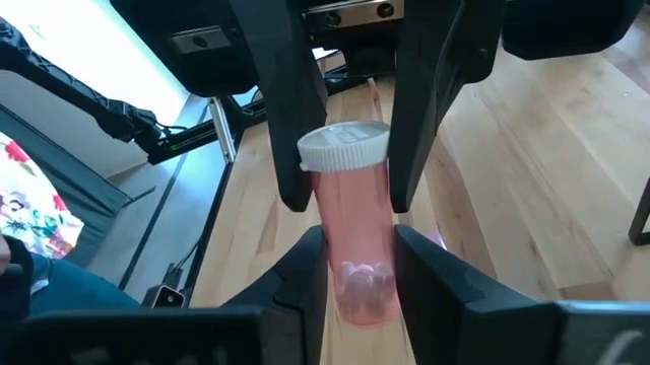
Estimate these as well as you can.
> I wonder if the pink medicine bottle located at 358,223 is further away from the camera than the spot at pixel 79,28.
nope
> How far apart, point to point, are the pink medicine bottle located at 358,223 and the spot at pixel 52,135? In cm, please. No need to be exact.
Somewhere around 300 centimetres.
> depth from camera for the spot at pixel 283,152
In cm, please. No need to be exact.
Estimated at 10 centimetres.
> Report the point-to-point distance between the spot at pixel 545,293 and the spot at pixel 527,110. In cm, please. No need to be exact.
Roughly 26 centimetres.
> What distance separates the spot at pixel 79,28 from the spot at pixel 330,316? In cm, please. No need to be exact.
Around 316 centimetres, point to point.
> What's the 3D distance the spot at pixel 330,187 to the spot at pixel 283,152? In cm, please. No need to be exact.
My estimate is 2 centimetres.
> Depth comparison between the spot at pixel 527,110 and the spot at pixel 52,135: which is farther?
The spot at pixel 52,135 is more distant.
